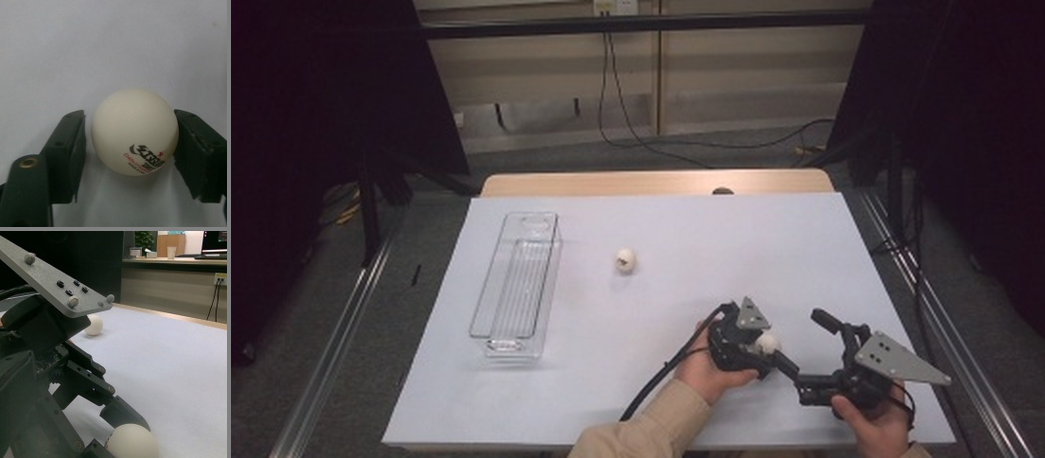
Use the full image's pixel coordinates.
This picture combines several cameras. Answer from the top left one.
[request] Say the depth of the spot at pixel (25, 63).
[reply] Roughly 5.4 inches.
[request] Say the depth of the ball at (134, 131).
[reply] Roughly 2.7 inches.
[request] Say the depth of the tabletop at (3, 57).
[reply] Roughly 5.4 inches.
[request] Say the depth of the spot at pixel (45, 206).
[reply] Roughly 1.9 inches.
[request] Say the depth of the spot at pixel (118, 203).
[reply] Roughly 3.8 inches.
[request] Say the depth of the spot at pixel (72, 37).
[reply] Roughly 6.3 inches.
